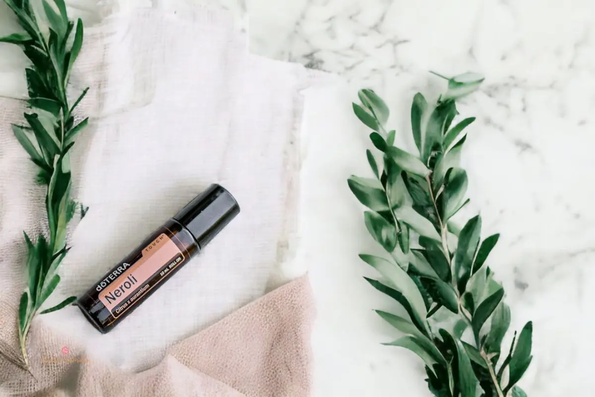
Can the hand, opened 3.1 cm, get around the black bottle cap?
Answer: yes
Tell me the width of the bottle label at (x=142, y=274) in the real world.
Answer: 1.5 cm
Width across the essential oil roller bottle at (x=157, y=258), please.
Answer: 2.0 cm
How long is the bottle label at (x=142, y=274), as best you can tell?
Answer: 4.3 cm
camera to the bottle label at (x=142, y=274) distance pls
Answer: 38.0 cm
how long the essential oil roller bottle at (x=157, y=258) in real life
Answer: 8.7 cm
